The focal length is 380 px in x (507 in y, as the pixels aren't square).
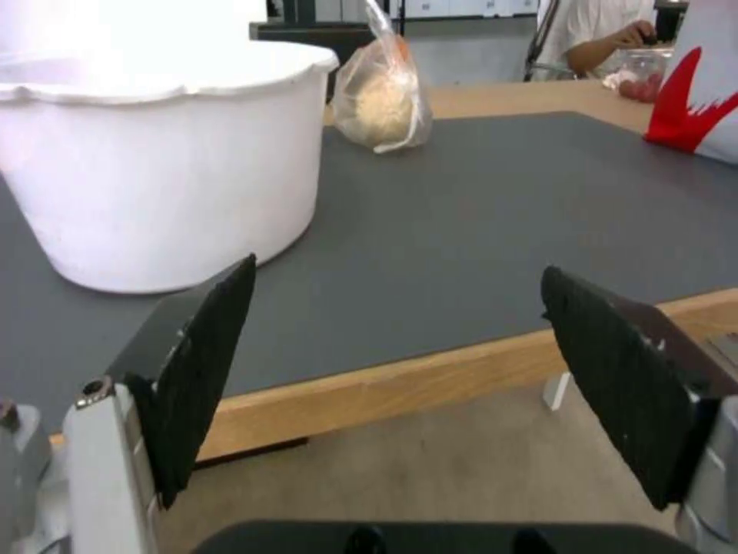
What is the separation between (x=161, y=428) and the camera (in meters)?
0.078

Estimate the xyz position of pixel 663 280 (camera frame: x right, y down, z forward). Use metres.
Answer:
(0.194, 0.002, 0.247)

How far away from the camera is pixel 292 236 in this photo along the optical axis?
0.278m

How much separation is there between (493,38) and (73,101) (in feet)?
11.542

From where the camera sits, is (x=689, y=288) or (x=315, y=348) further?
(x=689, y=288)

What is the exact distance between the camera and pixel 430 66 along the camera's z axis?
10.228 feet

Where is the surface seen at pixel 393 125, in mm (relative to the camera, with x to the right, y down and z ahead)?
(26, -127, 421)

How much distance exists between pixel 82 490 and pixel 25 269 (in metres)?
0.269

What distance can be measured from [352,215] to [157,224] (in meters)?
0.152

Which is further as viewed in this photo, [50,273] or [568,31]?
[568,31]

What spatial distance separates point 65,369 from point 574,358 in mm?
227

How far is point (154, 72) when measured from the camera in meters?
0.349

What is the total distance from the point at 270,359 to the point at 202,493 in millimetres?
1104

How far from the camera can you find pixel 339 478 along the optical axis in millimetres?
1143

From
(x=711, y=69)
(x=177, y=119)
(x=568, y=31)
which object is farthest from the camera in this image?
(x=568, y=31)

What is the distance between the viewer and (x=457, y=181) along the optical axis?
14.93 inches

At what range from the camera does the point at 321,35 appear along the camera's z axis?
0.615 meters

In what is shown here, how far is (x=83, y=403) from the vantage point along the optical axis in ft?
0.234

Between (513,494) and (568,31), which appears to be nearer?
(513,494)

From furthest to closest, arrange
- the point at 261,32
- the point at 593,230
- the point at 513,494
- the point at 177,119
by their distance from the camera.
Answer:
the point at 513,494 → the point at 261,32 → the point at 593,230 → the point at 177,119

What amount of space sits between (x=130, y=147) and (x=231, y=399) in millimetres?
109

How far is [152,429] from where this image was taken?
7.7 cm

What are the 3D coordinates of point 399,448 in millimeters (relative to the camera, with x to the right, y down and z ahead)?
(95, 420, 1220)
